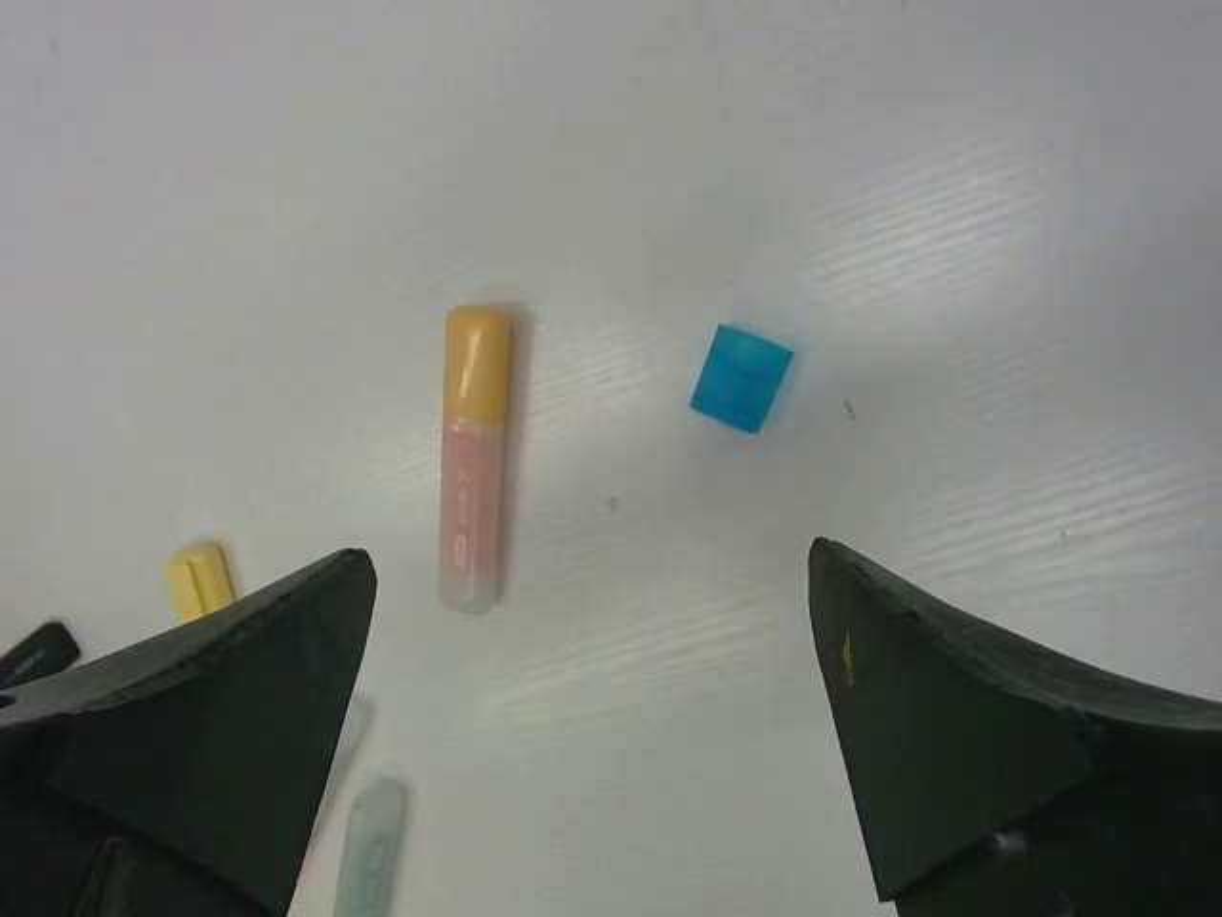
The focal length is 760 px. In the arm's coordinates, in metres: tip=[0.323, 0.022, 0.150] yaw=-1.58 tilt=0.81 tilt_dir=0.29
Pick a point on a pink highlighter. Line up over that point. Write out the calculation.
Pink highlighter: pixel (478, 329)
Going straight down, the gripper lands at: (705, 477)
Gap right in the picture: about -0.077 m
Gap up in the picture: about 0.053 m
Picture right, in the arm's axes = (cos(yaw), sin(yaw)) = (cos(-1.58), sin(-1.58)) = (-0.009, -1.000)
Picture up, in the arm's axes = (-sin(yaw), cos(yaw)) = (1.000, -0.009)
Move = gap right * picture right + gap up * picture up = -0.077 * (-0.009, -1.000) + 0.053 * (1.000, -0.009) = (0.054, 0.077) m
Target = tip + move = (0.323, 0.022) + (0.054, 0.077) = (0.377, 0.099) m
Length of the move = sqrt(0.054^2 + 0.077^2) = 0.094 m
Lined up before the move (within 0.02 m)? 0.094 >= 0.02, so no
